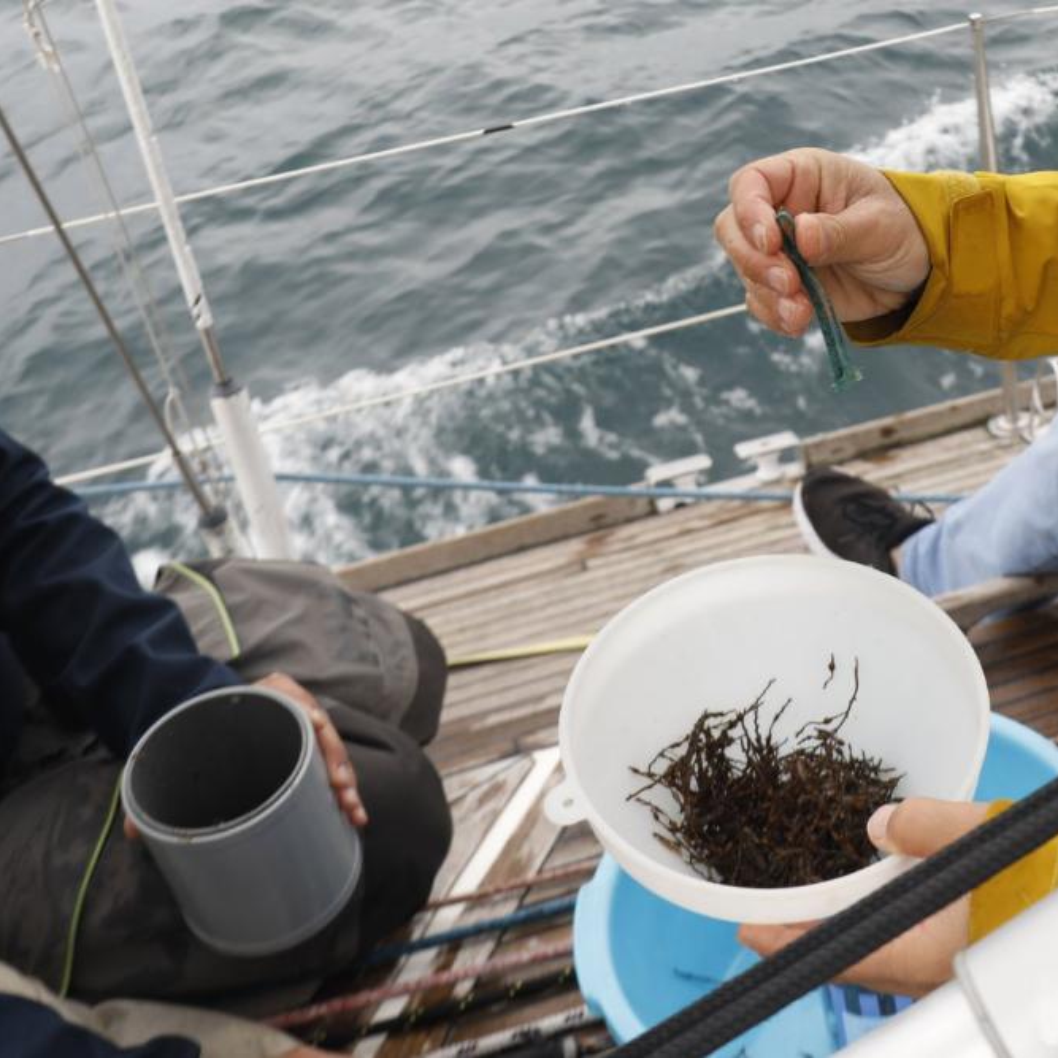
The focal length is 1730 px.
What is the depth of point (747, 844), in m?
1.280
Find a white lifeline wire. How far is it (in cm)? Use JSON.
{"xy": [430, 386], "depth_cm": 267.2}
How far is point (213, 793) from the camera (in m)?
1.540
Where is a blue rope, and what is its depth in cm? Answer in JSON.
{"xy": [519, 486], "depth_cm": 247.2}
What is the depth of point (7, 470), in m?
1.687
